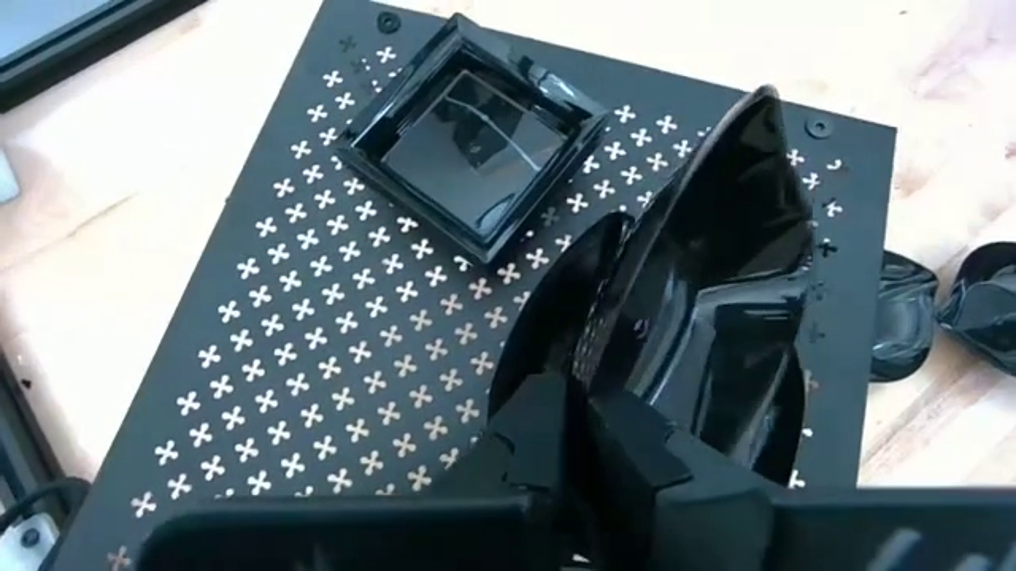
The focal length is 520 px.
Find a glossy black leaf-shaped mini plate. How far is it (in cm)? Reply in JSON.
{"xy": [978, 310], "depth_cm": 31.5}
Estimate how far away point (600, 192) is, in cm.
18.6
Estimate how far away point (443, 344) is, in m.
0.172
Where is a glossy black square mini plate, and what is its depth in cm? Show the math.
Location: (478, 134)
Endpoints: (396, 81), (549, 191)
Size in the image = √((549 − 396)² + (191 − 81)²) = 188 px
True size ≈ 6.2 cm
Depth = focal length × true size ÷ size in the image = 520 × 6.2 ÷ 188 = 17.1 cm
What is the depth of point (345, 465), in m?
0.162
